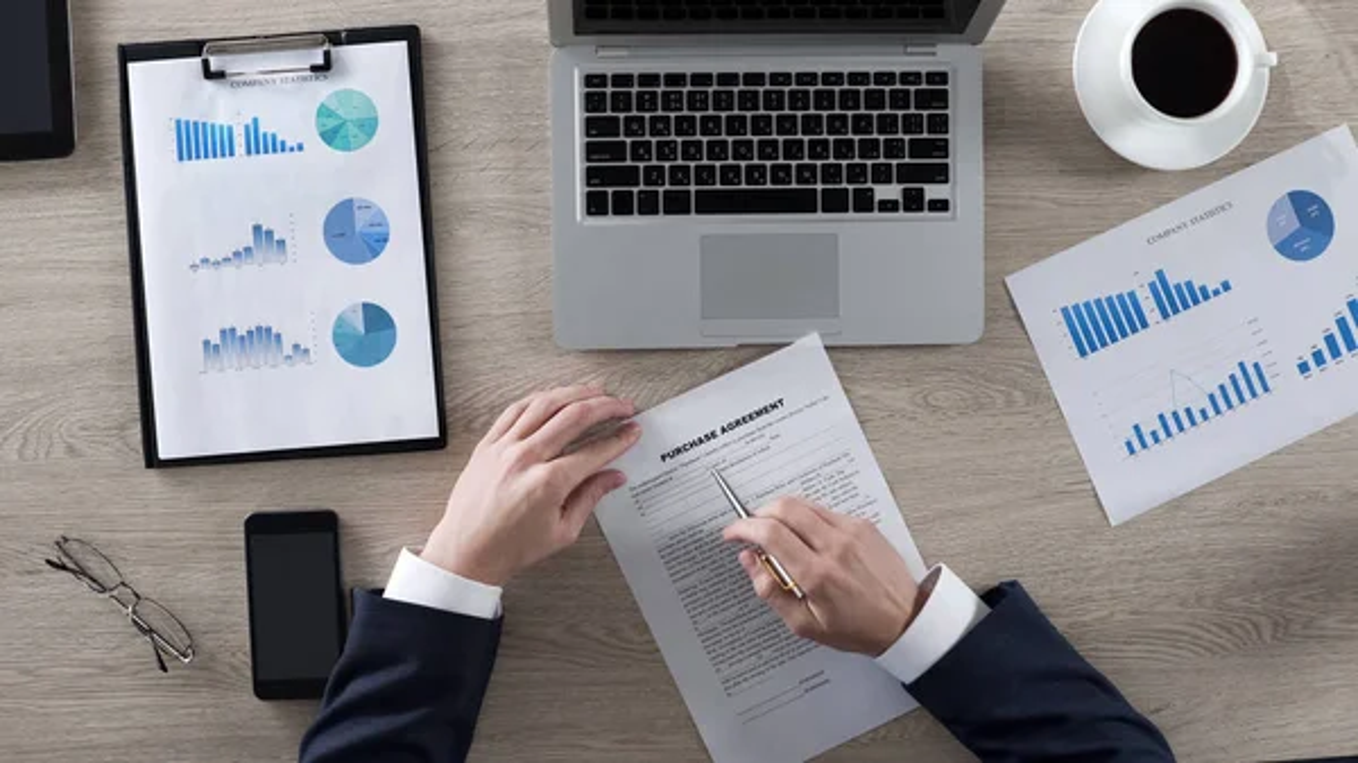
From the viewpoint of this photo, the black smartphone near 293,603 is 1.52m away.
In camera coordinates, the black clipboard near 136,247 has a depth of 1.52m.
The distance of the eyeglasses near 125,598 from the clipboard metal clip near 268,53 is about 0.42m.
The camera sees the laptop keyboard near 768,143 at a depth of 1.51m.
